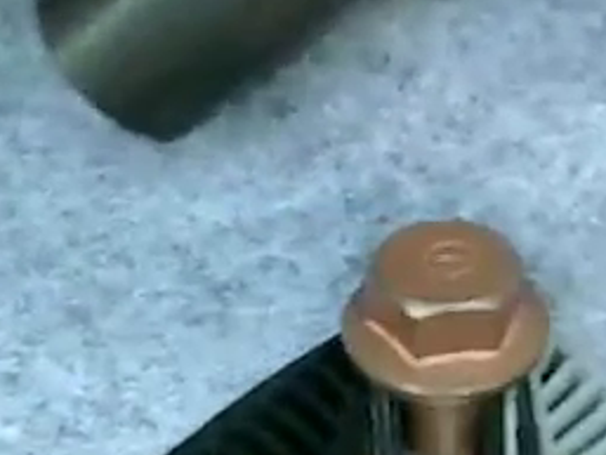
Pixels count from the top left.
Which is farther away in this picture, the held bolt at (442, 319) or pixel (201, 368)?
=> Pixel (201, 368)
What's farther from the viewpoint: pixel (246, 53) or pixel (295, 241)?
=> Pixel (295, 241)
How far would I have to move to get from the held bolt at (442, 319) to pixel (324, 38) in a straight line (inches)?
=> Approx. 1.1in
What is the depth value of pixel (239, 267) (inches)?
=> Approx. 4.5in
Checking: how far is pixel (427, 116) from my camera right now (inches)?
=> Approx. 4.0in
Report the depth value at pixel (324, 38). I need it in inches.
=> Approx. 3.9in
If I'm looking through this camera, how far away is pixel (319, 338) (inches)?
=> Approx. 4.7in
